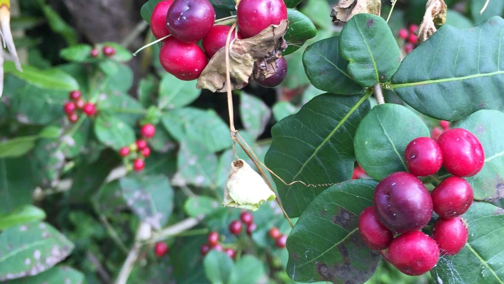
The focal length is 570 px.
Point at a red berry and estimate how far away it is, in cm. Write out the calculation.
Pixel: (402, 202)
Endpoints: (386, 177), (419, 228)
Size in the image = √((419 - 386)² + (228 - 177)²) = 61 px
True size ≈ 2.1 cm
Distance from the camera = focal length · true size / size in the image = 570 · 2.1 / 61 = 19.6 cm
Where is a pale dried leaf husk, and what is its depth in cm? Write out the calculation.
Pixel: (242, 58)
Endpoints: (198, 87), (286, 26)
Size in the image = √((286 - 198)² + (87 - 26)²) = 107 px
True size ≈ 3.8 cm
Distance from the camera = focal length · true size / size in the image = 570 · 3.8 / 107 = 20.2 cm
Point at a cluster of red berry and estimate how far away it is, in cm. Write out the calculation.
Pixel: (420, 203)
Endpoints: (389, 263), (467, 131)
Size in the image = √((467 - 389)² + (263 - 131)²) = 153 px
True size ≈ 5.4 cm
Distance from the camera = focal length · true size / size in the image = 570 · 5.4 / 153 = 20.1 cm
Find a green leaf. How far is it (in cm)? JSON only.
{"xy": [486, 74], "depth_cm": 22.8}
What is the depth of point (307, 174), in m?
0.257
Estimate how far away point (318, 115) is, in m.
0.247
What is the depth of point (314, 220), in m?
0.224
